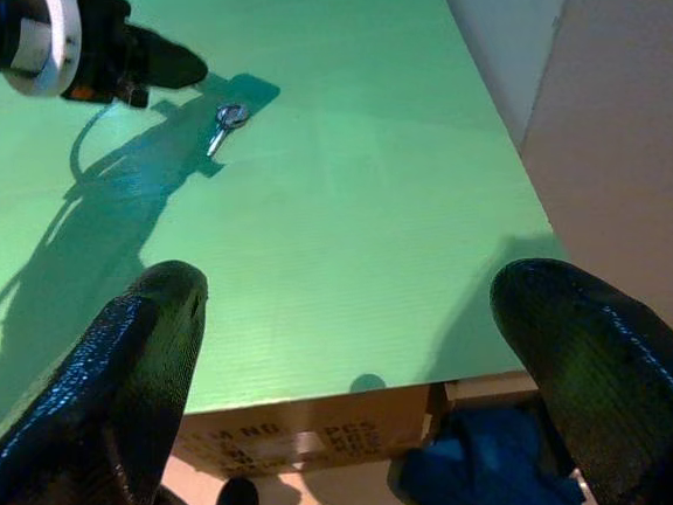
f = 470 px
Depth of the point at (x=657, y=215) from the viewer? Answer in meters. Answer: 0.387 m.
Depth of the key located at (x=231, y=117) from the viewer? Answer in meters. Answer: 0.343 m.
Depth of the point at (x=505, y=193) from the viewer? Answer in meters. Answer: 0.280 m.
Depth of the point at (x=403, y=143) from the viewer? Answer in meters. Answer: 0.313 m.
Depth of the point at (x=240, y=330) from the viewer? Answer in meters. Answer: 0.252 m.
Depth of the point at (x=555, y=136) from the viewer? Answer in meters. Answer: 0.303 m.
